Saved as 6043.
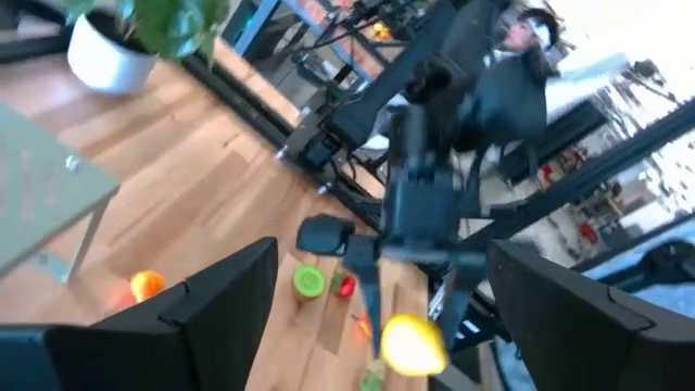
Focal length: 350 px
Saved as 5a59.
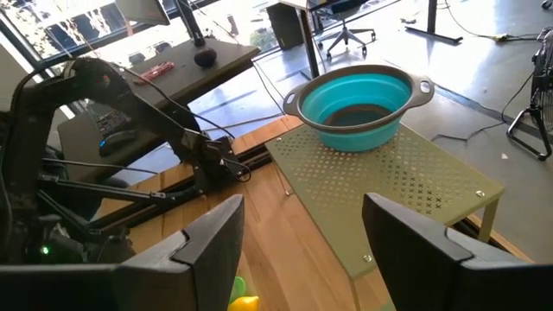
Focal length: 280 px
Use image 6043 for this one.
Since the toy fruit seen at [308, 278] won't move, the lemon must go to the left in the image to meet it.
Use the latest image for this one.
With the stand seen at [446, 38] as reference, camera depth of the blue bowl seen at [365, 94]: closer.
